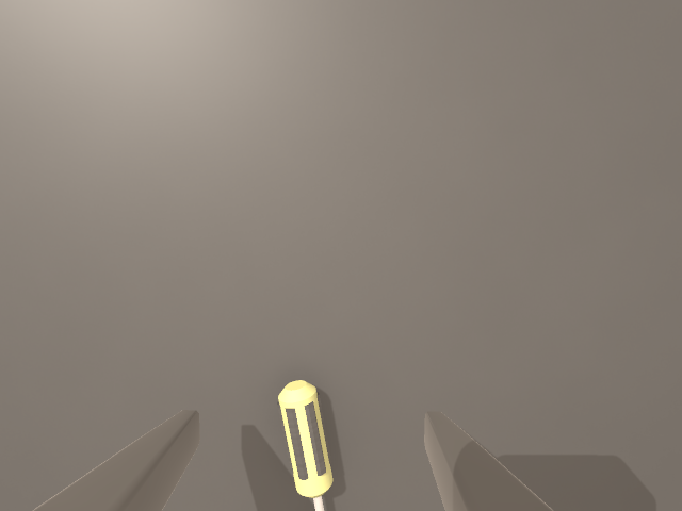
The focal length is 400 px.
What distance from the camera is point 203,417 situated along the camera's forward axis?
0.490ft

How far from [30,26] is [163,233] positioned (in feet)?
0.261

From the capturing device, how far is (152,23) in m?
0.133

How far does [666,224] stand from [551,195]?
4.6cm

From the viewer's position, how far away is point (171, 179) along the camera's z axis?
139 millimetres

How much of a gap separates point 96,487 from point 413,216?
0.387 feet

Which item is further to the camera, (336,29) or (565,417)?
(565,417)

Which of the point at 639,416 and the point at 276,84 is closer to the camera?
the point at 276,84

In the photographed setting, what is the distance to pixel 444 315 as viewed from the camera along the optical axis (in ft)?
0.490

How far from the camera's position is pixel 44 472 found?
0.489 ft

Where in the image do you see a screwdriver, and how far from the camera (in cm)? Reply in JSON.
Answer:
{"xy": [306, 440], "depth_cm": 13.7}

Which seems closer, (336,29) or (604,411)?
(336,29)

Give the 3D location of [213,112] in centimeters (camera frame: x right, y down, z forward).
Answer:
(-4.4, -4.9, 13.7)

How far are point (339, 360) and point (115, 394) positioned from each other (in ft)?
0.274

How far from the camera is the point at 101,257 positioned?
0.141 metres

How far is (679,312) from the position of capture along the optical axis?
15.3 cm

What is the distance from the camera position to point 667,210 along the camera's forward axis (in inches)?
5.85

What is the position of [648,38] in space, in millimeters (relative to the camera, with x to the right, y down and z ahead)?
(109, -77, 141)
